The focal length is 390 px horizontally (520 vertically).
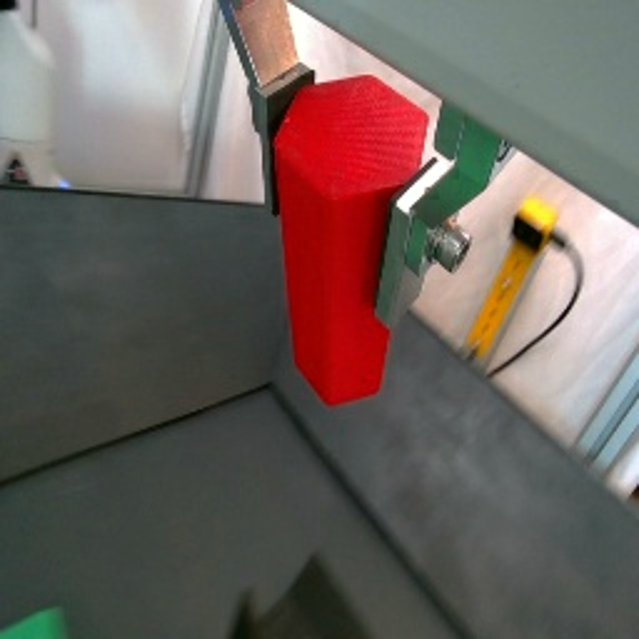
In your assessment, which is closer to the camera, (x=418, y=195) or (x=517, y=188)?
(x=418, y=195)

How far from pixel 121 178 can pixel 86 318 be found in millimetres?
649

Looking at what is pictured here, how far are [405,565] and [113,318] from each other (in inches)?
15.79

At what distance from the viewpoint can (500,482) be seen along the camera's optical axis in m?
0.466

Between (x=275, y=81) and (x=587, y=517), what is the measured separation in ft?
1.623

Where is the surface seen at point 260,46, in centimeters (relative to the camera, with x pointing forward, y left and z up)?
(12.5, 1.6, 6.7)

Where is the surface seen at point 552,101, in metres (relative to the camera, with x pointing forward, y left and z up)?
(0.063, -0.039, 0.027)

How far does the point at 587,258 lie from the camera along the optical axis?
51.3 cm

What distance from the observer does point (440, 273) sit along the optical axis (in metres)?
0.640

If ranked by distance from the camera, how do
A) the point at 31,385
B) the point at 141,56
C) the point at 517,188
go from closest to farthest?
the point at 31,385 < the point at 517,188 < the point at 141,56

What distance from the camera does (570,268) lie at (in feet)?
1.747

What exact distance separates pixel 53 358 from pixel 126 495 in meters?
0.127

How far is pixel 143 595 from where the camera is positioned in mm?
338

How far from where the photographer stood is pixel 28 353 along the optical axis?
0.375m

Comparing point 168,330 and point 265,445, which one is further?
point 265,445

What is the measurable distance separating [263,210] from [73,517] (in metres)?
0.393

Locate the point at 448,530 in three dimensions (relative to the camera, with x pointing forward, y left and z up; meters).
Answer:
(0.460, -0.161, -0.185)

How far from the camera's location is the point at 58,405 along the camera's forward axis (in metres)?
0.389

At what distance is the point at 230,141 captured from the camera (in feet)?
3.145

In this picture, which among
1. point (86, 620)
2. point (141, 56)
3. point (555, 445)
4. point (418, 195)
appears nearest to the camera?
point (418, 195)

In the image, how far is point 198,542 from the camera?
0.389 meters

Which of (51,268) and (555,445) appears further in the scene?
(555,445)

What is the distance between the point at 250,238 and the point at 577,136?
21.51 inches
